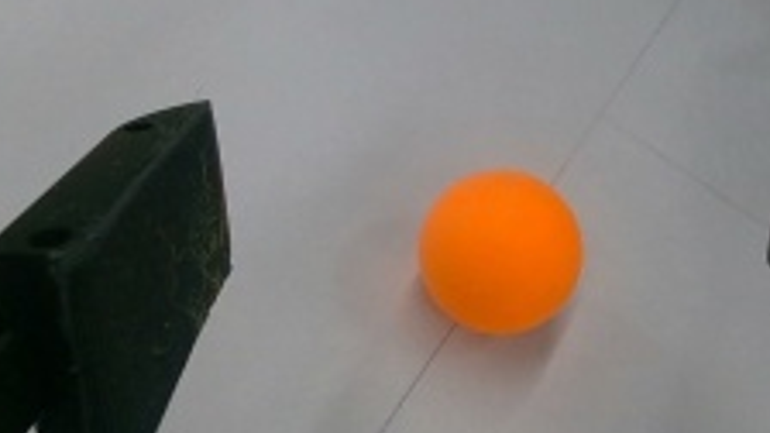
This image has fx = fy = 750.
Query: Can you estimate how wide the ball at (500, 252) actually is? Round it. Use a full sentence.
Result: The true width of the ball at (500, 252) is 0.04 m.
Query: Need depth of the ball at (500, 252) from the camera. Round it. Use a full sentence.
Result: Relative to the camera, the ball at (500, 252) sits at a depth of 0.17 m.
